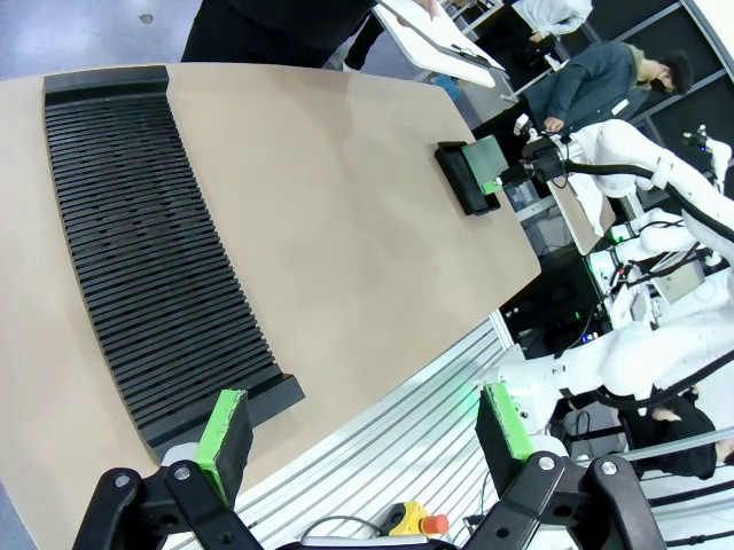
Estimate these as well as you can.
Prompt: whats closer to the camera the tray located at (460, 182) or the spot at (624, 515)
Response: spot at (624, 515)

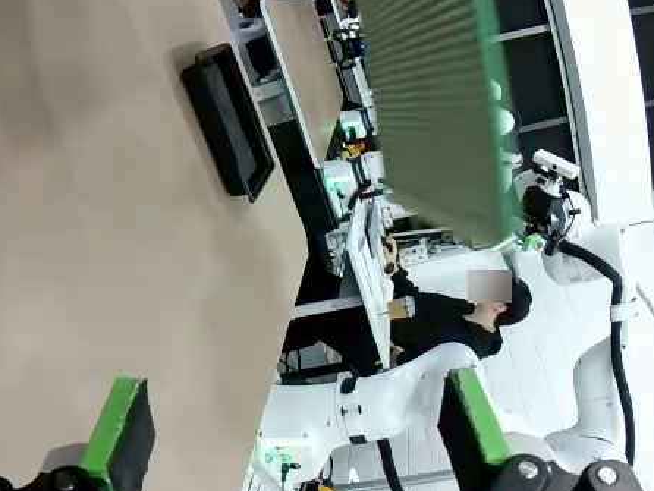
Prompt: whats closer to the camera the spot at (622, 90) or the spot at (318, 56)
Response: spot at (318, 56)

